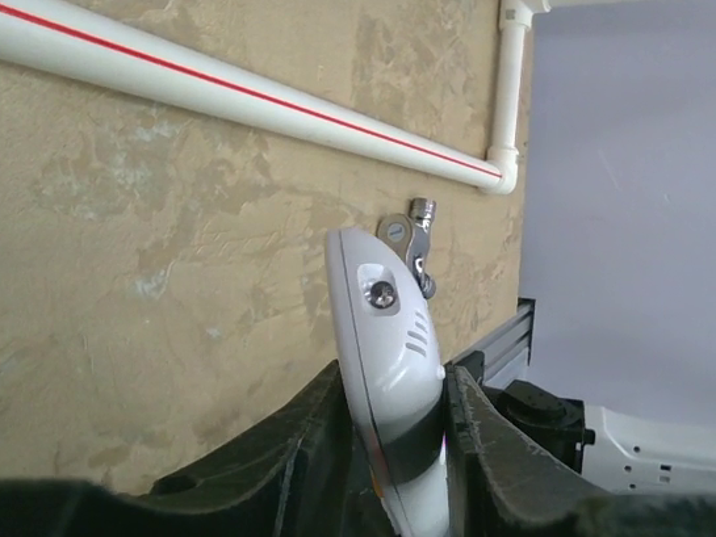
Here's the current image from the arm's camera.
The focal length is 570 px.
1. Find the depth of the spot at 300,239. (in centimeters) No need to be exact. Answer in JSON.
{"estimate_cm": 35}
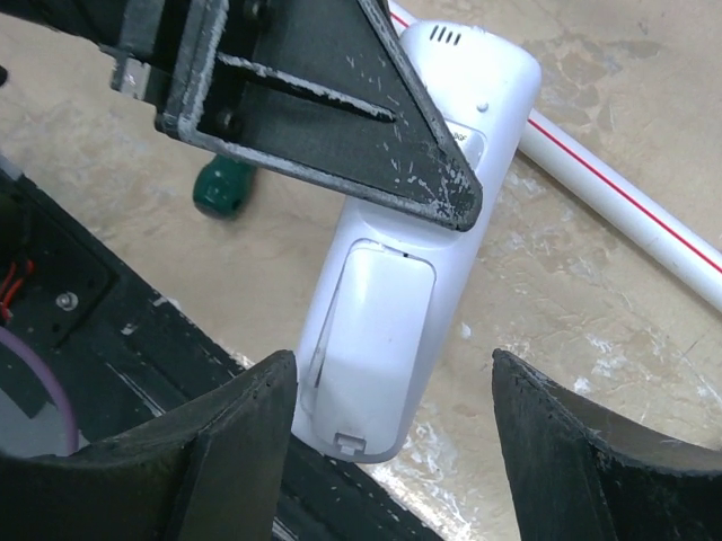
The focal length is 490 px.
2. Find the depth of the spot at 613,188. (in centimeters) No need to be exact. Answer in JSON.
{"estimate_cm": 27}
